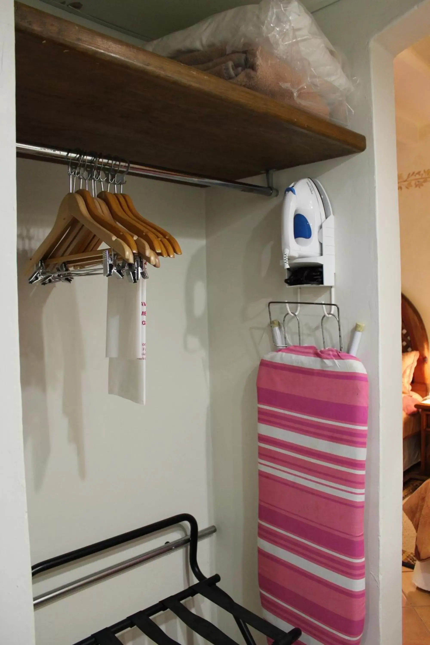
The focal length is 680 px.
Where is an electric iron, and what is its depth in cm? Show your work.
Pixel: (307, 231)
Opposite edges: (303, 178), (305, 283)
Apparent span = √((305 − 303)² + (283 − 178)²) = 105 px
Real span ≈ 28.1 cm
Distance from the camera = focal length × real span / apparent span = 680 × 28.1 / 105 = 182.0 cm
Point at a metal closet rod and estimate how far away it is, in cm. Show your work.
Pixel: (153, 172)
Opposite edges: (16, 149), (277, 193)
Apparent span = √((277 − 16)² + (193 − 149)²) = 265 px
Real span ≈ 66.2 cm
Distance from the camera = focal length × real span / apparent span = 680 × 66.2 / 265 = 169.9 cm
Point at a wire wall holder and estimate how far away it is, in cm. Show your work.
Pixel: (281, 326)
Opposite edges: (270, 324), (340, 318)
Apparent span = √((340 − 270)² + (324 − 318)²) = 70 px
Real span ≈ 20.3 cm
Distance from the camera = focal length × real span / apparent span = 680 × 20.3 / 70 = 197.2 cm
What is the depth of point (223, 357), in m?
2.222
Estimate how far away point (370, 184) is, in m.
1.799
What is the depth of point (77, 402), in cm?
190.6
